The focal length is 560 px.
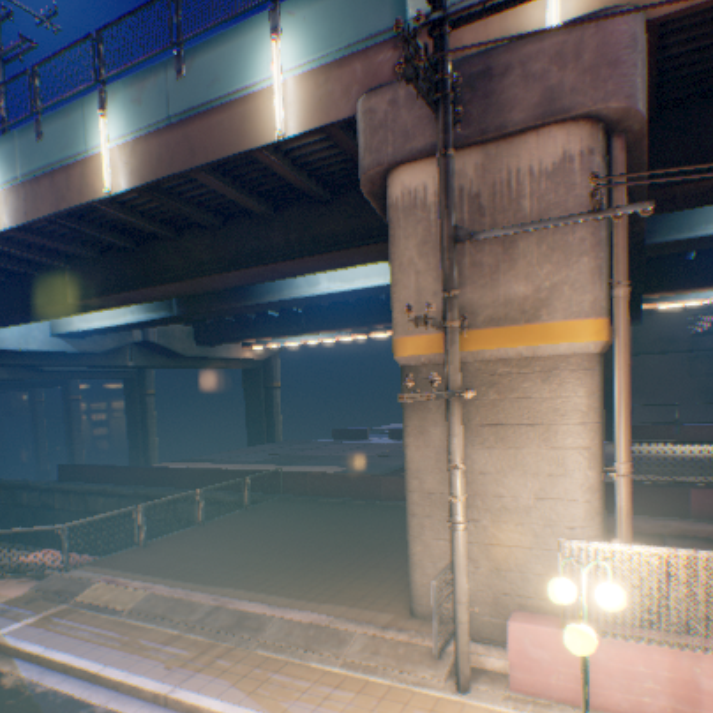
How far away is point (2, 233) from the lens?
16.1m

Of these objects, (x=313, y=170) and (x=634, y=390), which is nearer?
(x=313, y=170)

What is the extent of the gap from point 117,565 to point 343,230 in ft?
33.6

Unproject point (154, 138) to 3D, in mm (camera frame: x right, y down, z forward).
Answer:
(-4754, -4977, 13384)

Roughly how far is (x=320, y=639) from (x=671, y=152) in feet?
37.0

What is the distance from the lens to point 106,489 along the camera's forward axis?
82.9 ft

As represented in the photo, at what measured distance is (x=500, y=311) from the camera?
30.3 ft

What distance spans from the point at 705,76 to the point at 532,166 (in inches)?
183

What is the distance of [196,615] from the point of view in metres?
9.92

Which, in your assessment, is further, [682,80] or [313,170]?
[313,170]

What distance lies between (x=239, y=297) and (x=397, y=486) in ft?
32.7

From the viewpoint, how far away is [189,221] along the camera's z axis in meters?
16.8

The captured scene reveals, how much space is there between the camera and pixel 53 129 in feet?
48.8

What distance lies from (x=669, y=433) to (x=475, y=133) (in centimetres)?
3245

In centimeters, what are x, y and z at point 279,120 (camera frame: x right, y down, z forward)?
(-161, -460, 1181)

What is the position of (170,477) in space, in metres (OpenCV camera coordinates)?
(-8.40, 5.45, 24.08)

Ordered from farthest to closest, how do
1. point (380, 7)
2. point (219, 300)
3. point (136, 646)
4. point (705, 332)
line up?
point (705, 332)
point (219, 300)
point (380, 7)
point (136, 646)

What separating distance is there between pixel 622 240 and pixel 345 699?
7707 millimetres

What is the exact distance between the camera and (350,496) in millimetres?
20378

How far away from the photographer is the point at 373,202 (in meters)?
11.1

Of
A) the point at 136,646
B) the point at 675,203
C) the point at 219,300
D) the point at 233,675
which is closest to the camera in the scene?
the point at 233,675

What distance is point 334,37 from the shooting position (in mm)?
11433

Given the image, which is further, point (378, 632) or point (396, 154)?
point (396, 154)
